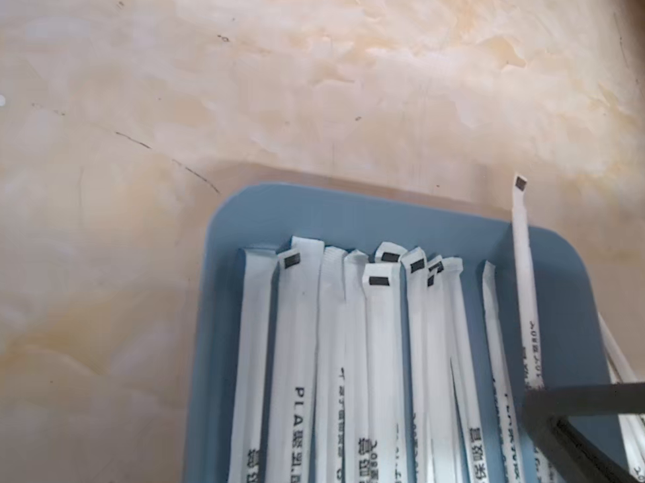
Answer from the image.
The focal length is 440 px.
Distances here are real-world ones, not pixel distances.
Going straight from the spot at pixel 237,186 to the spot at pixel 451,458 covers 15.1 centimeters.
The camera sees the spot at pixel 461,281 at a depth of 22.5 centimeters.
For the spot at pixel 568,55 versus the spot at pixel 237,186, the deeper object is the spot at pixel 568,55.
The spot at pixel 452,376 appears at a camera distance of 20.4 centimeters.
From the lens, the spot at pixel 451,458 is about 18.8 centimeters away.
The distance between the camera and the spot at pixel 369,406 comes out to 18.6 centimeters.
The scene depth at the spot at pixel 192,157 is 21.7 centimeters.
